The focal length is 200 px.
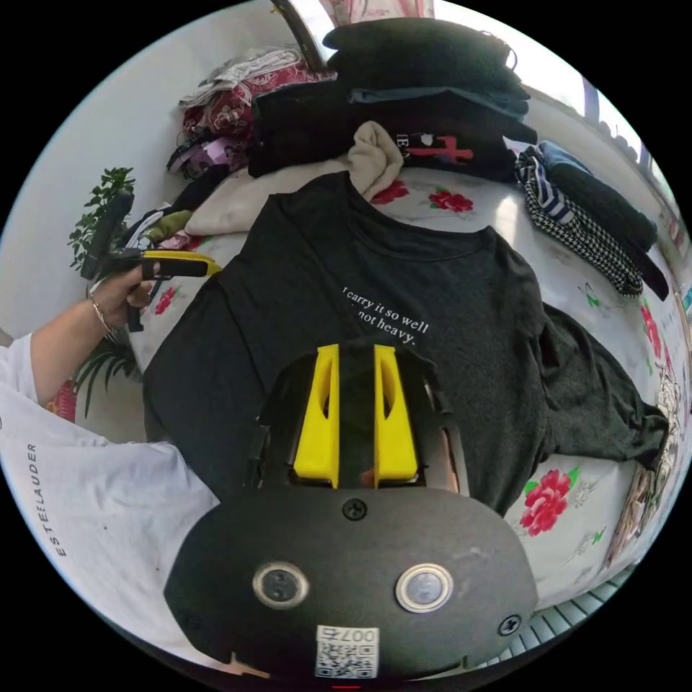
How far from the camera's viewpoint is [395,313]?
21.9cm

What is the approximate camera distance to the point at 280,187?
34.6cm

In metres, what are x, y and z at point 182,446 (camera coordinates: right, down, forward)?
(-0.243, 0.139, 0.220)

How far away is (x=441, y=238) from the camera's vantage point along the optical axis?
24.5 centimetres

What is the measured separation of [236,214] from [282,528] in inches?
21.15

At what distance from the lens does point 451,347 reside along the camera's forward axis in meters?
0.192

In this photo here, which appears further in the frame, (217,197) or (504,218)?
(217,197)

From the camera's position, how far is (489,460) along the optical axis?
146 mm

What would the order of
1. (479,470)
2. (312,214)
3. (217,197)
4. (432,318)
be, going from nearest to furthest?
(479,470) < (432,318) < (312,214) < (217,197)

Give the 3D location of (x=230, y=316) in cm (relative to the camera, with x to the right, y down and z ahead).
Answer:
(-17.5, -5.4, 27.3)

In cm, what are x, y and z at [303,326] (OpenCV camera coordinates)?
(-5.1, -3.1, 23.8)

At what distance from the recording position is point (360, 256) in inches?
10.08

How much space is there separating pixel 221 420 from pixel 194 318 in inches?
7.77

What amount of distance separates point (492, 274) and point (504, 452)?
0.671 ft

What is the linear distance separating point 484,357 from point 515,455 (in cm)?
10.4

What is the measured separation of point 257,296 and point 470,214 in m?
0.377

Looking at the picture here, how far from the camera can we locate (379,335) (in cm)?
21.3

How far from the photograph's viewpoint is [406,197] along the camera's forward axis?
0.998ft

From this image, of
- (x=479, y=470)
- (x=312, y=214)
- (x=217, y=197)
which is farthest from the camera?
(x=217, y=197)

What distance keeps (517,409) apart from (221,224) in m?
0.636

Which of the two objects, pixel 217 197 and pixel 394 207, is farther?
pixel 217 197

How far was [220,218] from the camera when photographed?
37.7cm

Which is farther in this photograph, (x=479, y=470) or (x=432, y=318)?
(x=432, y=318)
